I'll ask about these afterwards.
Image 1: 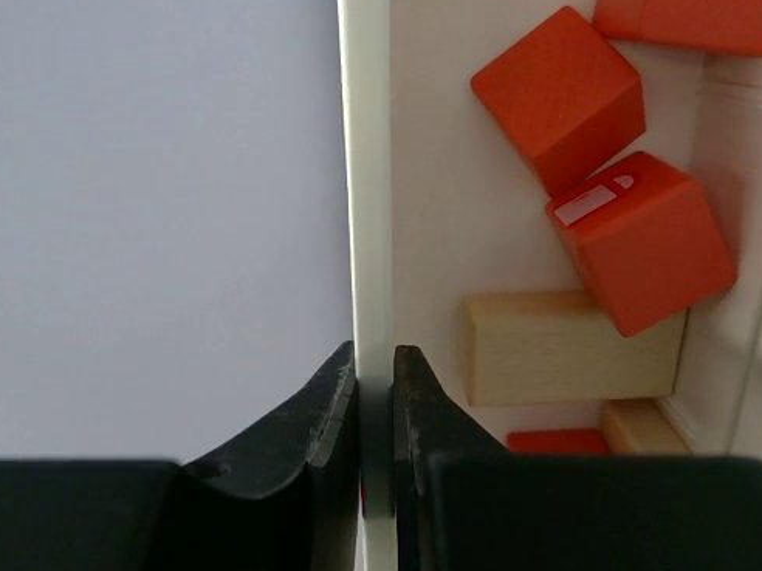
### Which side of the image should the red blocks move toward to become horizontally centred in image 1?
Left

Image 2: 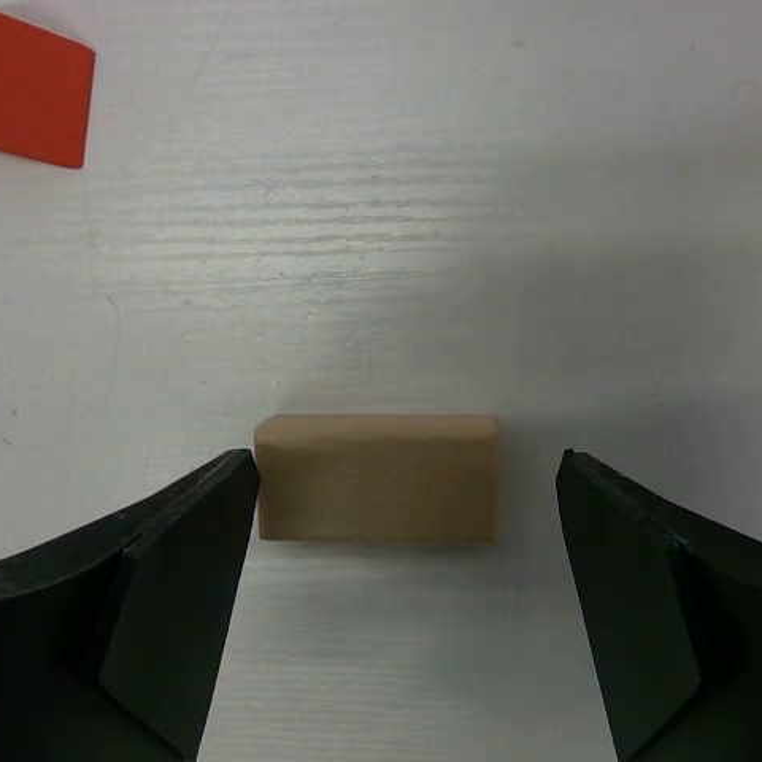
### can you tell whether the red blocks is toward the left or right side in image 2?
Left

